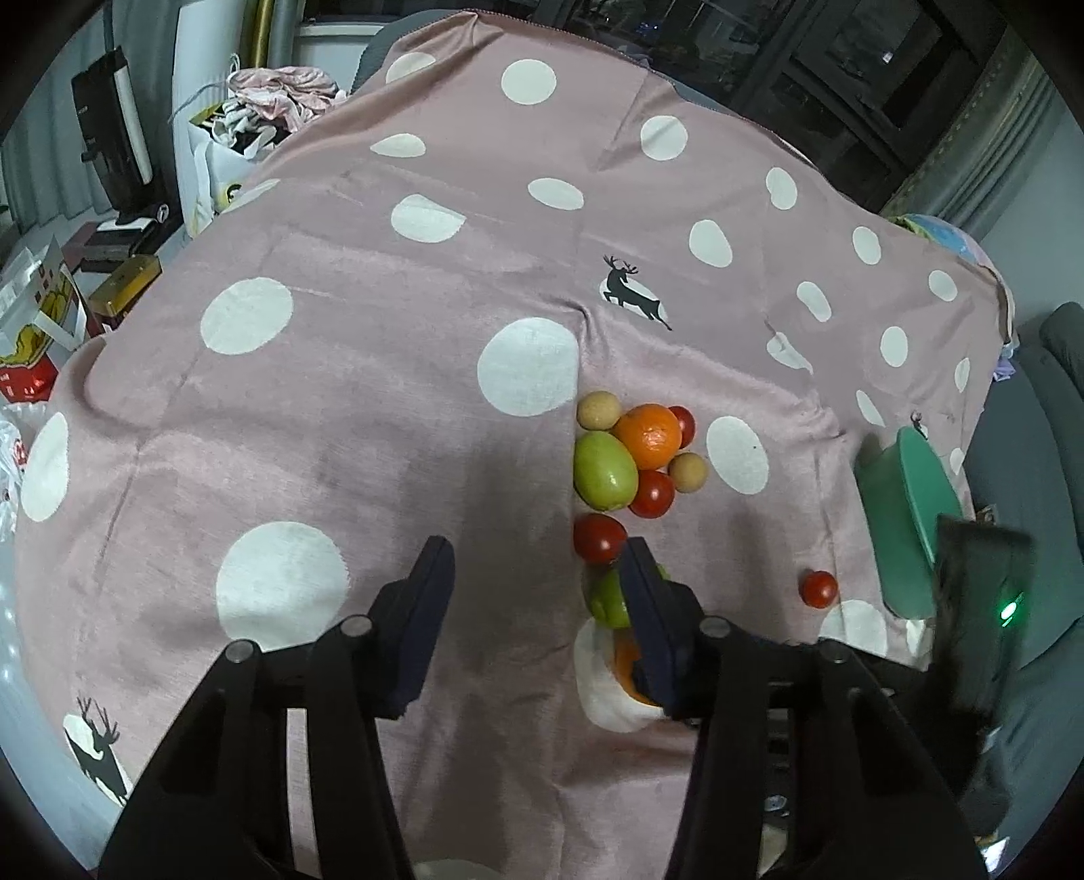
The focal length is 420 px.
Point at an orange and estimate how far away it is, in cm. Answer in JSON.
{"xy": [649, 429], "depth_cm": 23.6}
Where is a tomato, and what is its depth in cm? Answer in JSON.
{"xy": [600, 536], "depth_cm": 20.3}
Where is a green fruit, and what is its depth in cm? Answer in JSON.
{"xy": [603, 468], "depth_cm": 21.8}
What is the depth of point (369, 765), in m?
0.041
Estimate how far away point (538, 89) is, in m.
0.379
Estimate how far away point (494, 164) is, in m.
0.413
